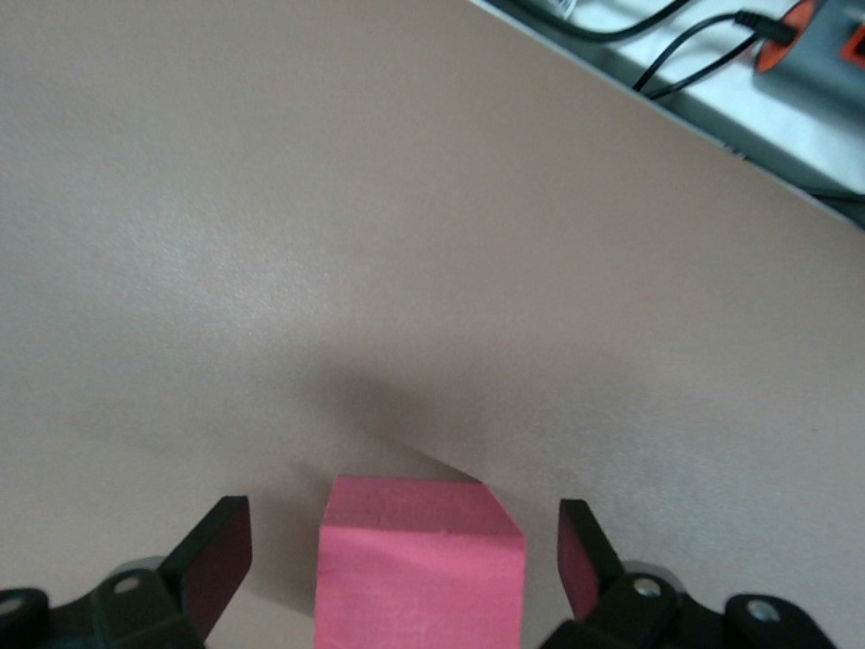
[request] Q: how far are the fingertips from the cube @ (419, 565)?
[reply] 1.7 centimetres
